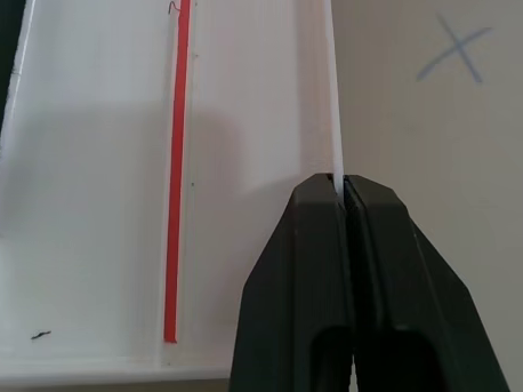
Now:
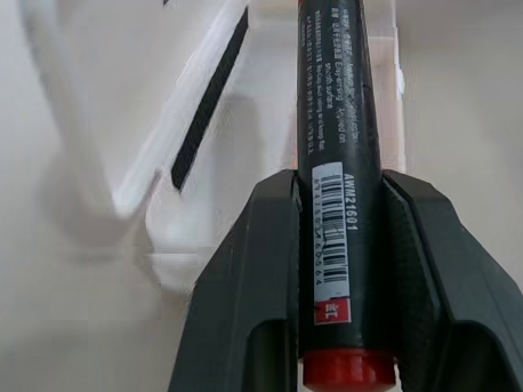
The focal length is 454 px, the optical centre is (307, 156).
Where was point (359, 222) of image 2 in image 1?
moved
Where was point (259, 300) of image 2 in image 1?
on the gripper
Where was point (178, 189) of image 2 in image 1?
moved
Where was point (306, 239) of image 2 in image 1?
on the gripper
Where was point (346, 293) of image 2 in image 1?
moved
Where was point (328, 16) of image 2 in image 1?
out of view
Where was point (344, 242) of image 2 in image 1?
moved
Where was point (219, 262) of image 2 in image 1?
on the gripper
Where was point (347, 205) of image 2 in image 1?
moved
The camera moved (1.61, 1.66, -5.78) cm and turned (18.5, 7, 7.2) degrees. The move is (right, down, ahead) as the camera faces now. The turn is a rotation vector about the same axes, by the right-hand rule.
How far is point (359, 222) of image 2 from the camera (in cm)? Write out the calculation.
In image 1: it moved, so can't triangulate
Depth ≈ 8.0 cm
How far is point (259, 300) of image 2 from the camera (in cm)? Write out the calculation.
In image 1: it moves with the camera, so can't triangulate
Depth ≈ 6.0 cm
